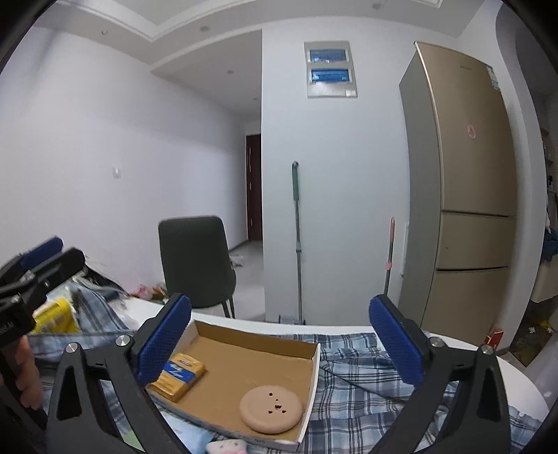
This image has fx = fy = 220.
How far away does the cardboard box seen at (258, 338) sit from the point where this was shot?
Approx. 338 mm
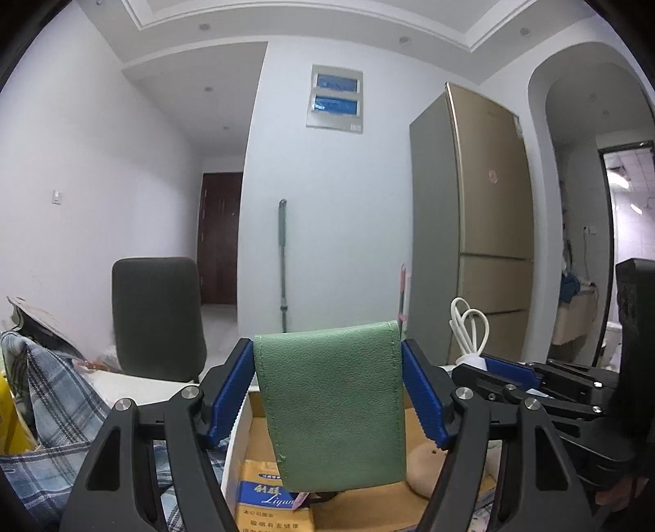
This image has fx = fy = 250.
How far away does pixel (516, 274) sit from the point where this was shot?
Approx. 946 mm
